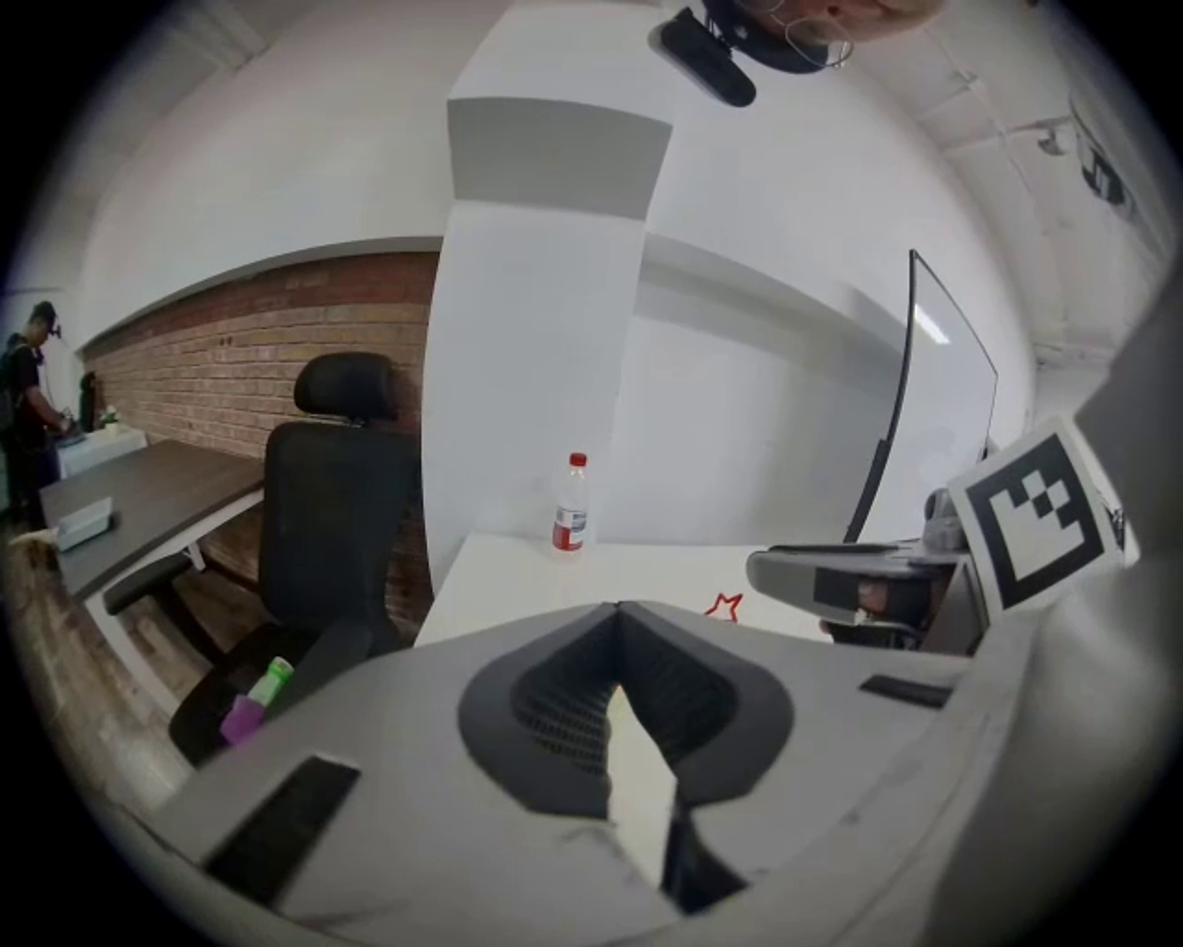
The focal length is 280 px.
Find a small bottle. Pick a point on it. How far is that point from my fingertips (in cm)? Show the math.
Where the fingertips would meet: pixel (619, 596), depth: about 11.0 cm
Small bottle: pixel (573, 491), depth: about 50.3 cm
Forward = object depth - fingertip depth = 50.3 - 11.0 = 39.3 cm
Right of the fingertips: about -5.6 cm
Down from the fingertips: about -1.1 cm
Distance = sqrt(forward^2 + right^2 + down^2) = sqrt(39.3^2 + (-5.6)^2 + (-1.1)^2) = 39.7 cm
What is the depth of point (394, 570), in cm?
79.3
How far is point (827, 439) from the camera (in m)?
0.865
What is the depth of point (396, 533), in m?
0.556
